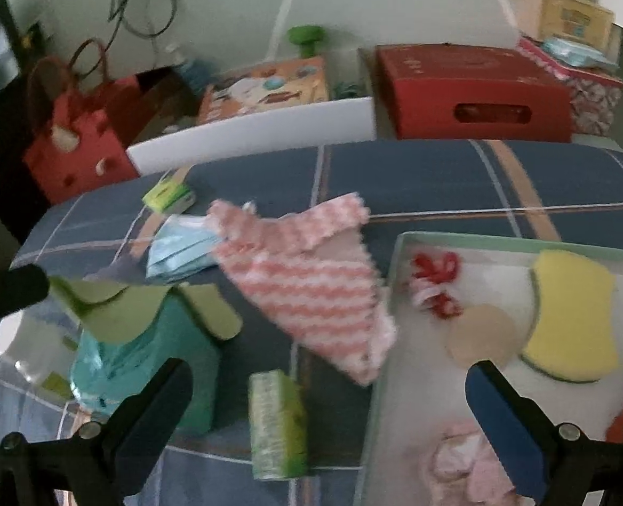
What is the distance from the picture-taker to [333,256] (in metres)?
0.274

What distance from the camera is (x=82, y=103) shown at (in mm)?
442

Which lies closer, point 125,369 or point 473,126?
point 125,369

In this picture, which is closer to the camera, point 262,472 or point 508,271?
point 262,472

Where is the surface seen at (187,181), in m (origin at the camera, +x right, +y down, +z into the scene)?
(-0.170, -0.099, 0.421)

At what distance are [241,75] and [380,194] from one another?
16.32 inches

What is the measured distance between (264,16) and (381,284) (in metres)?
0.643

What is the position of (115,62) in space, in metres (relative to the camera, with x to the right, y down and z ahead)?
(-0.487, -0.472, 0.603)

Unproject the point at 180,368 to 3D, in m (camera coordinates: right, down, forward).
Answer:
(-0.042, 0.036, 0.094)

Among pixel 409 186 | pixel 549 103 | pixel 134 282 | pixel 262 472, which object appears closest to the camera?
pixel 262 472

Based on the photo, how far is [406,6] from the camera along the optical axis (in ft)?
1.737

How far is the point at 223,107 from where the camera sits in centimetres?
52.2

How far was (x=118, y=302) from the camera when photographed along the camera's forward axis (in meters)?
0.182

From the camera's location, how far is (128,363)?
157 mm

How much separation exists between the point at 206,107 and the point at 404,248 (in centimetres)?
47.1

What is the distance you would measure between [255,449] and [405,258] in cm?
17.2

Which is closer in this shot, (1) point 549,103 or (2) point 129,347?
(2) point 129,347

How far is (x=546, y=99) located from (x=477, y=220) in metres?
0.356

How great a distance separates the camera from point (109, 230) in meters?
0.387

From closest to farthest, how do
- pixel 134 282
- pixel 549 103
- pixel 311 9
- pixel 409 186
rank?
1. pixel 134 282
2. pixel 409 186
3. pixel 549 103
4. pixel 311 9

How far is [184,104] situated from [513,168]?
660 millimetres

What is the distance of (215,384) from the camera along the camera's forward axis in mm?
219

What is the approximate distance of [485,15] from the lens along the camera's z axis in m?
0.507
